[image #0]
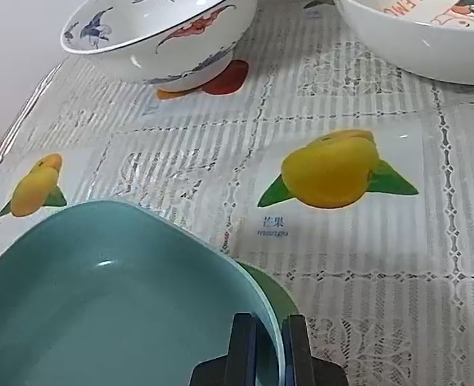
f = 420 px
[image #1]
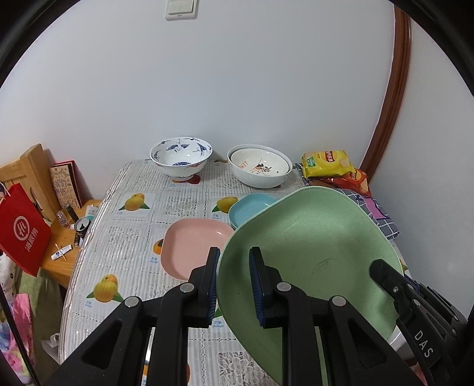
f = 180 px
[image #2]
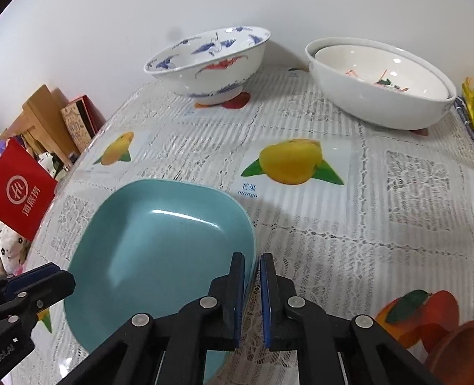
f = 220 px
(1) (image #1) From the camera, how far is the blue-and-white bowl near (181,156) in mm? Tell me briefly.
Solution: It's 554 millimeters away.
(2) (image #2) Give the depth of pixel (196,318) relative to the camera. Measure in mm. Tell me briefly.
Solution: Approximately 66 millimeters.
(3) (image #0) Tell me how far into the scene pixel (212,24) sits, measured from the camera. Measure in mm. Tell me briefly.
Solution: Pixel (212,24) sits about 271 millimeters away.
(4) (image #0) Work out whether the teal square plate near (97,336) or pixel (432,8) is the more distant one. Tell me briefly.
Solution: The more distant is pixel (432,8).
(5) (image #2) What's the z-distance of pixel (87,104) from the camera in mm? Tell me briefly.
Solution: 537 millimeters or so.
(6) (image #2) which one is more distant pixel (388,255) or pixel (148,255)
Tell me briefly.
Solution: Pixel (148,255) lies farther out.
